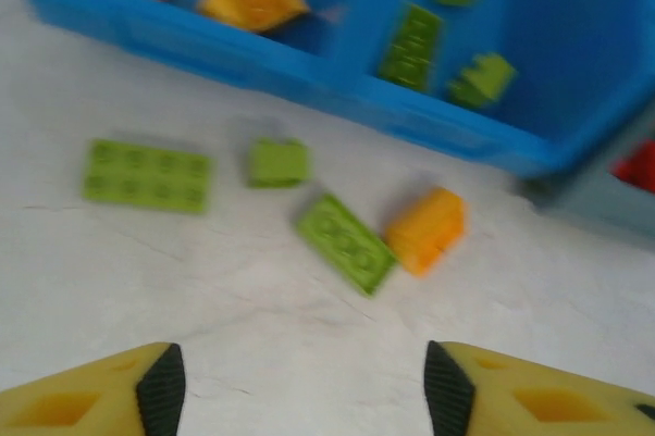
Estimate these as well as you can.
Sweeping your eyes across this photo in one direction, from which side, left or right, should you start so that the flat green brick near (147, 175) is seen before the slanted green brick near (345, 243)?
left

If a cursor that belongs on the flat green brick near (147, 175) sat on the slanted green brick near (345, 243) instead, which way would it be off, left or right?
right

Compared with the flat green brick near (147, 175), does the slanted green brick near (345, 243) have more room between it and the photo's top edge?
yes

If the gripper's shell got scuffed by the orange brick near (427, 229), which side, right or left in the camera's view, would the scuff most likely be on?
right

Should the operator aim the camera further right or left to frame the orange brick near (427, 229) in the middle?
right

